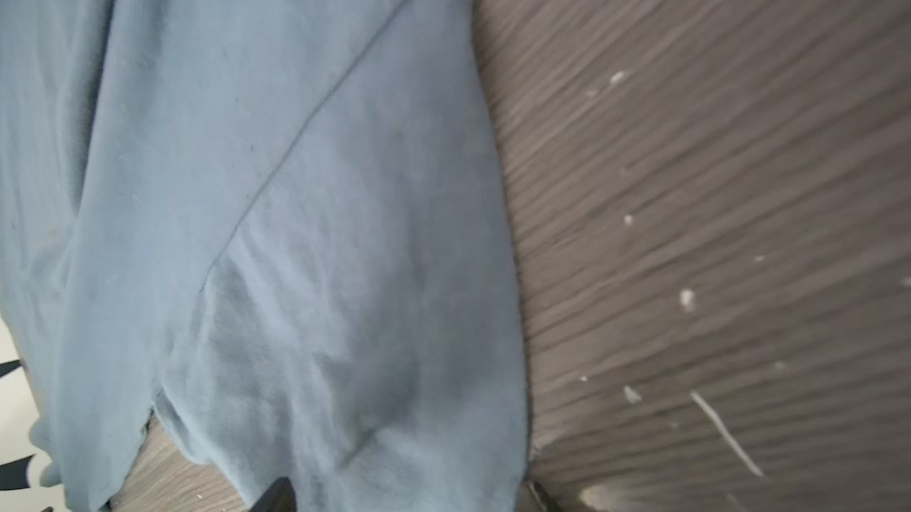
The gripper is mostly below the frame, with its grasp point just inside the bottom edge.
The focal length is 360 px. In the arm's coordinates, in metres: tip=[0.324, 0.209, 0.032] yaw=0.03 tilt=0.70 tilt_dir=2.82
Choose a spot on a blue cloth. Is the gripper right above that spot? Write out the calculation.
Blue cloth: at (257, 264)
Where the gripper would land: (439, 462)
Error right in the picture ≈ -0.074 m
Error up in the picture ≈ 0.049 m
Picture right, in the arm's axes = (cos(yaw), sin(yaw)) = (cos(0.03), sin(0.03)) = (1.000, 0.030)
Picture up, in the arm's axes = (-sin(yaw), cos(yaw)) = (-0.030, 1.000)
Move = error right * picture right + error up * picture up = -0.074 * (1.000, 0.030) + 0.049 * (-0.030, 1.000) = (-0.075, 0.047) m
Target = tip + move = (0.324, 0.209) + (-0.075, 0.047) = (0.249, 0.256) m
Distance to move = sqrt((-0.075)^2 + 0.047^2) = 0.089 m
Lined up (within 0.02 m)? 0.089 >= 0.02, so no
